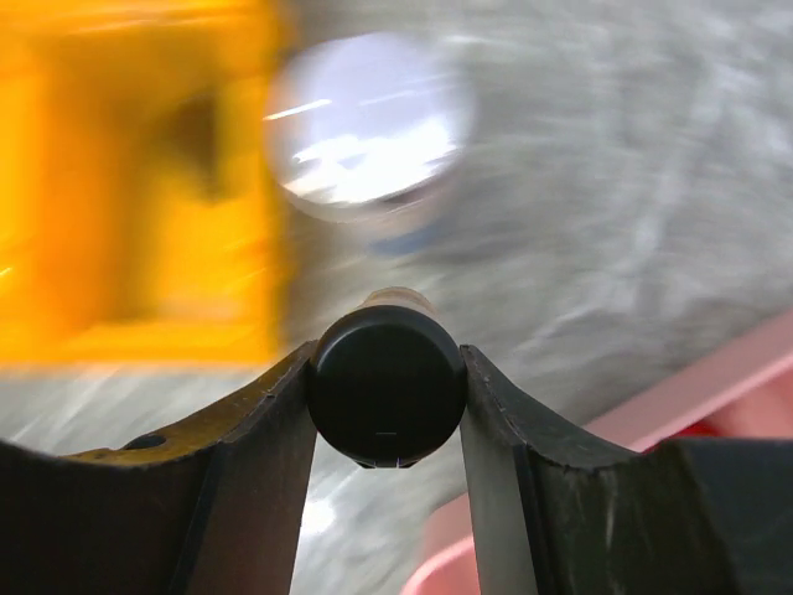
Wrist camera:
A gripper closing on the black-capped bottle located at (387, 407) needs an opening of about 0.041 m.
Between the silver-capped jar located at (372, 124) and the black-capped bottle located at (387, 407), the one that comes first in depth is the black-capped bottle.
